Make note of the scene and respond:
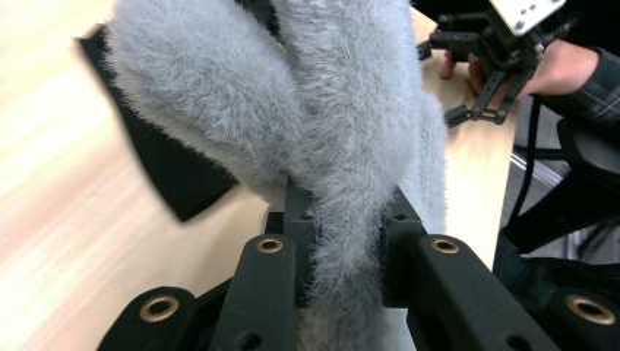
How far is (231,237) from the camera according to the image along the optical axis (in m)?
0.23

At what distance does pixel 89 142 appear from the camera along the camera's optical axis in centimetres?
23.2

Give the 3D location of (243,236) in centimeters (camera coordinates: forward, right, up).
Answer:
(23.7, -5.0, -4.5)

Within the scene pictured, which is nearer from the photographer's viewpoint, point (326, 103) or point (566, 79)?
point (326, 103)

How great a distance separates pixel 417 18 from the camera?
43.0 cm

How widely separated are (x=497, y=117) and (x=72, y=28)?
39.2 cm

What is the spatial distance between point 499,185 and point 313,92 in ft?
1.07

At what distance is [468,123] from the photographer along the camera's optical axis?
0.37 metres

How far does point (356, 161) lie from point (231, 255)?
0.17 meters

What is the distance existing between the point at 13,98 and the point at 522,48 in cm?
42.2

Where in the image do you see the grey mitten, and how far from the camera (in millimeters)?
(329, 110), 90 millimeters

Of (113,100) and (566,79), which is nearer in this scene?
(113,100)

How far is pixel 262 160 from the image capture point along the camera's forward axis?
0.10 m

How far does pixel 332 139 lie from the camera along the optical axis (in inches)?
3.55

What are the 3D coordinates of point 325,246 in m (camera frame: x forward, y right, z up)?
(0.085, 0.004, -0.019)

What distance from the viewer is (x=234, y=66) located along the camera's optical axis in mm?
92

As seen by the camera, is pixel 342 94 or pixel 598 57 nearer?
pixel 342 94

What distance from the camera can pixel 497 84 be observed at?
0.31m
